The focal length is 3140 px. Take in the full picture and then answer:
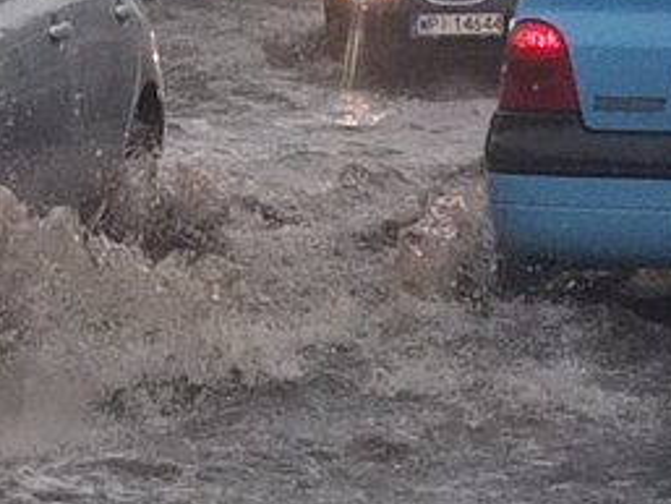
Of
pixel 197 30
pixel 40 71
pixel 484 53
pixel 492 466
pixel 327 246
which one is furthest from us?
pixel 197 30

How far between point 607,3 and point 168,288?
4.62 ft

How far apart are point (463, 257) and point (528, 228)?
100 centimetres

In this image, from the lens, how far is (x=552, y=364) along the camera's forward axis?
7.71m

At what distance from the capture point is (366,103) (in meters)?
17.3

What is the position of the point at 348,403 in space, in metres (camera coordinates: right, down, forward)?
(0.03, 0.34, 7.15)

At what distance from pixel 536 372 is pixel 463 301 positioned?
1116mm

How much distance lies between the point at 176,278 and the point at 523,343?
37.4 inches

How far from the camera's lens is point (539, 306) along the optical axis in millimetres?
8427

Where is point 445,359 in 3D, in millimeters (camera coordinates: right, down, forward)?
(265, 260, 7711)

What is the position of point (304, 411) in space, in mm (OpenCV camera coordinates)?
(-70, 354, 7019)

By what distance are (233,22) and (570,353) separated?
67.9 feet

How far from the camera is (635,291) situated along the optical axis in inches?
368

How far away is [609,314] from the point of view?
27.8 feet

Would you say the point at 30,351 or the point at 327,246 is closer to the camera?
the point at 30,351

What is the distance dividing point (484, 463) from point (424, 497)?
1.28ft

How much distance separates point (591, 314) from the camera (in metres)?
8.43

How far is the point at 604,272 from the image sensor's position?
30.4 ft

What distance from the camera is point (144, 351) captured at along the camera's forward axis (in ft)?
23.8

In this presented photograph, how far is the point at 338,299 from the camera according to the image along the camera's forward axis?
8.64 m

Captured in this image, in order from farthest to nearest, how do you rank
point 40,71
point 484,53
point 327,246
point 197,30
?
point 197,30 > point 484,53 > point 327,246 > point 40,71

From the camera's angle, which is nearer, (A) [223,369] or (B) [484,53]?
(A) [223,369]
